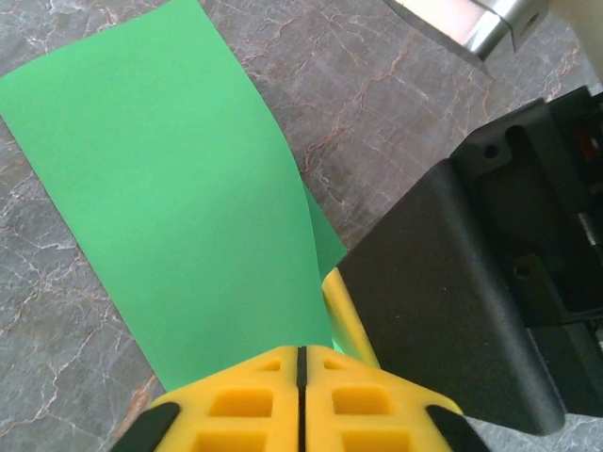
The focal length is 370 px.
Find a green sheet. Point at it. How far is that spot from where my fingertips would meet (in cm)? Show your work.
Where the fingertips would meet: pixel (301, 364), depth ≈ 9.4 cm
Green sheet: pixel (155, 148), depth ≈ 16.2 cm
Forward = object depth − fingertip depth = 16.2 − 9.4 = 6.8 cm
Right of the fingertips ≈ -6.3 cm
Down from the fingertips ≈ -6.9 cm
Distance = √(forward² + right² + down²) = √(6.8² + (-6.3)² + (-6.9)²) = 11.6 cm
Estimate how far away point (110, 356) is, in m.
0.14
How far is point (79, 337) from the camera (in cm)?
14.1
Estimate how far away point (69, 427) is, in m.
0.14
